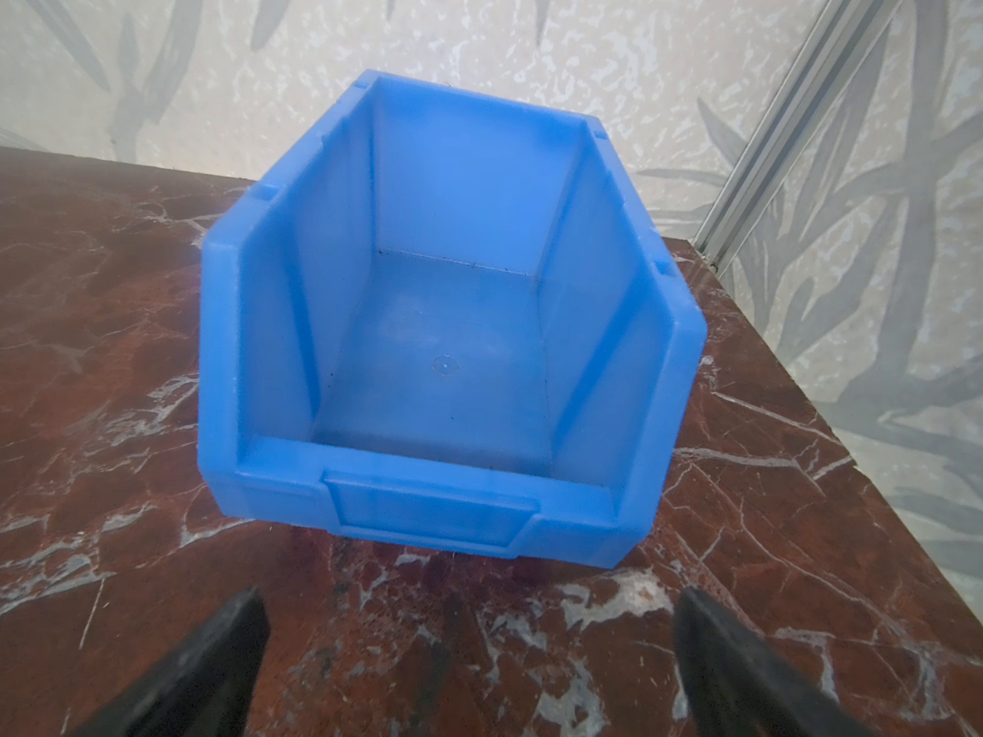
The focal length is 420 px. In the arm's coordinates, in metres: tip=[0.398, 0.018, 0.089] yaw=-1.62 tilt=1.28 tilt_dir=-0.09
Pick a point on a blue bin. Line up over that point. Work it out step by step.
Blue bin: at (445, 357)
Where the gripper would land: (430, 693)
Offset right in the picture ≈ 0.000 m
Offset up in the picture ≈ 0.160 m
Picture right, in the arm's axes = (cos(yaw), sin(yaw)) = (cos(-1.62), sin(-1.62)) = (-0.049, -0.999)
Picture up, in the arm's axes = (-sin(yaw), cos(yaw)) = (0.999, -0.049)
Move = offset right · picture right + offset up · picture up = 0.000 · (-0.049, -0.999) + 0.160 · (0.999, -0.049) = (0.160, -0.008) m
New position = tip + move = (0.398, 0.018) + (0.160, -0.008) = (0.558, 0.010) m
Distance to move = √(0.160² + (-0.008)²) = 0.160 m
Lined up before the move (within 0.02 m)? 0.160 ≥ 0.02, so no
